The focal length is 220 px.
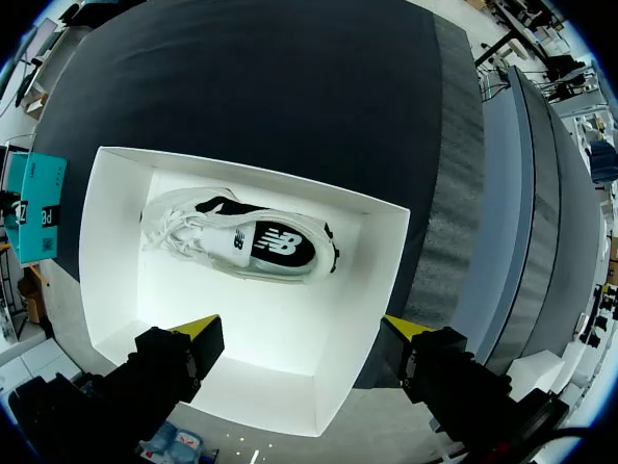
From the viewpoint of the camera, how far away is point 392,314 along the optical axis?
333mm

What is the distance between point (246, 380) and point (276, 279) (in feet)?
0.65

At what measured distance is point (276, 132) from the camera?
0.32 metres

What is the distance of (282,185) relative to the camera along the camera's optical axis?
239 mm

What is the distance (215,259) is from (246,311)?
12.4 cm

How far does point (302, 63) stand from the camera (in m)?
0.31

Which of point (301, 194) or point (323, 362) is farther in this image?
point (323, 362)

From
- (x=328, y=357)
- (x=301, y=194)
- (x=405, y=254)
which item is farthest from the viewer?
(x=405, y=254)

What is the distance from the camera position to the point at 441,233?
334mm

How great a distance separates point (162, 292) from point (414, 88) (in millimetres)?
598

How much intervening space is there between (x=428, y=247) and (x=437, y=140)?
0.19 metres

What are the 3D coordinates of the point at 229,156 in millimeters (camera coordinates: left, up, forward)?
(123, 119, 314)

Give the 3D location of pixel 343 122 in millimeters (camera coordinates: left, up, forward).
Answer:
(-56, 175, 317)

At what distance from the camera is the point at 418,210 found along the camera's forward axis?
32.8cm

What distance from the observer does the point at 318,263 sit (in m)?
0.23

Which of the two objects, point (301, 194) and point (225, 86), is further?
point (225, 86)

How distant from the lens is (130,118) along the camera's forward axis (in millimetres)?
300

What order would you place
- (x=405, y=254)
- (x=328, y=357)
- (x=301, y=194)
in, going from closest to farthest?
(x=301, y=194)
(x=328, y=357)
(x=405, y=254)

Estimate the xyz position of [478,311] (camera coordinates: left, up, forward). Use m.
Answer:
(-0.374, -0.172, 0.354)

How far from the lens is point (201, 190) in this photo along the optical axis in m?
0.28

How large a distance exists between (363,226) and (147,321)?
17.19 inches

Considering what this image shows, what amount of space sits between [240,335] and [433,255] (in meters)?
0.35
